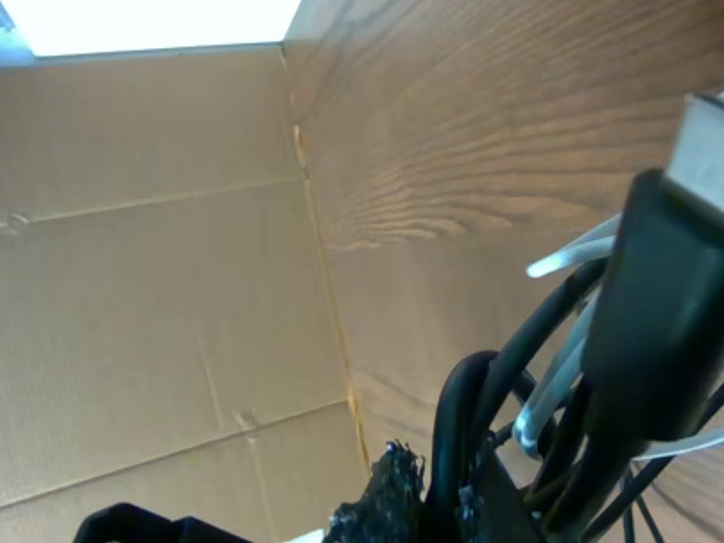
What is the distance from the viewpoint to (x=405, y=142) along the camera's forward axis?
22.66 inches

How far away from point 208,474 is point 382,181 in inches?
22.29

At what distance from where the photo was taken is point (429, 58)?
494 mm

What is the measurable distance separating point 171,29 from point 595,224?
733mm

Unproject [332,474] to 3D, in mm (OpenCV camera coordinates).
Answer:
(-48, 344, 992)

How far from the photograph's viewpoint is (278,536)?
0.966 metres

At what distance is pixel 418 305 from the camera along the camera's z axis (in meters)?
0.632

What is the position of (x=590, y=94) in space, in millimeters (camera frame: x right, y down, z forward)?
(129, -100, 318)

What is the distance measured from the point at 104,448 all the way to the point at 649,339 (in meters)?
0.928

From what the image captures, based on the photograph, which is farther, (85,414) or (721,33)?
(85,414)

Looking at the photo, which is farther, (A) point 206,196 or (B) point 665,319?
(A) point 206,196

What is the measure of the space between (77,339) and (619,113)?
2.681 ft

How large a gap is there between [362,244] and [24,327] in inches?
19.56

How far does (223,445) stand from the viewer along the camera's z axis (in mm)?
939

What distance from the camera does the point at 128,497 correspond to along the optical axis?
902 mm

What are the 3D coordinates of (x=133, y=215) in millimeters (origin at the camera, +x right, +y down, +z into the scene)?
(-336, -82, 903)

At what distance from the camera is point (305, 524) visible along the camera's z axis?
0.980 metres

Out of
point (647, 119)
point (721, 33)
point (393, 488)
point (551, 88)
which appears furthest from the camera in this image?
point (551, 88)

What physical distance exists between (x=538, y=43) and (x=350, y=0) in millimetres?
348

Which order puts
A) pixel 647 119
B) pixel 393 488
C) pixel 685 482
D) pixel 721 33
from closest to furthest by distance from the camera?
pixel 393 488, pixel 721 33, pixel 647 119, pixel 685 482

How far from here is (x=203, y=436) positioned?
93.0 cm

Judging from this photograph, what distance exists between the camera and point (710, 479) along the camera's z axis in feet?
0.941

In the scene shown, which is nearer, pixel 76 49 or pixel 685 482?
pixel 685 482
